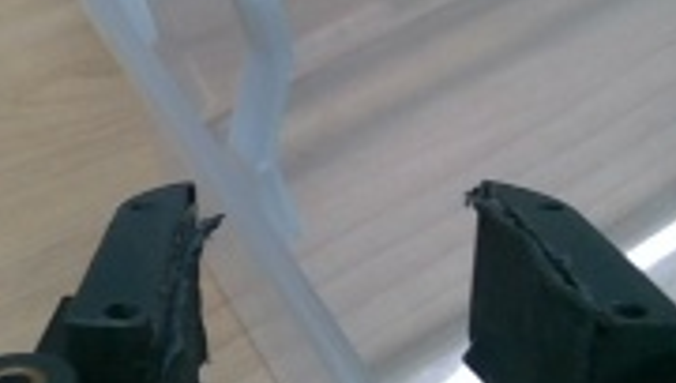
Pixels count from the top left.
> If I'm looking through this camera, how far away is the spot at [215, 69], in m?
0.277
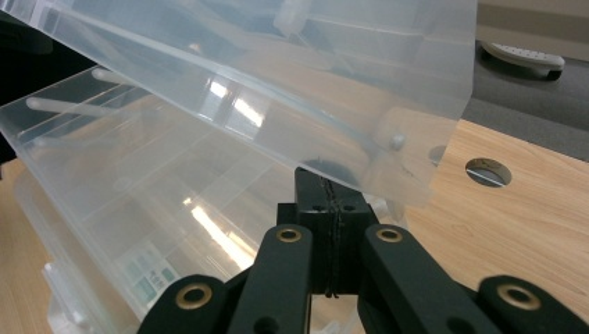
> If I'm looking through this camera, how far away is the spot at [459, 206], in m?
0.336
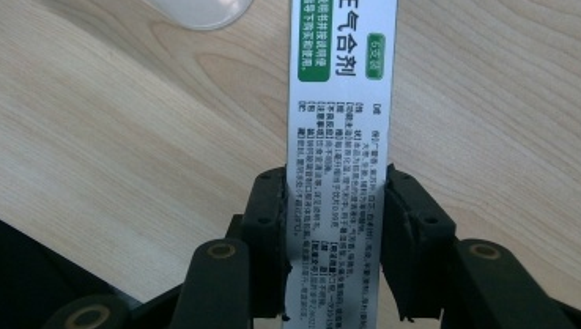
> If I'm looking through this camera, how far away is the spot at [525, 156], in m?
0.182
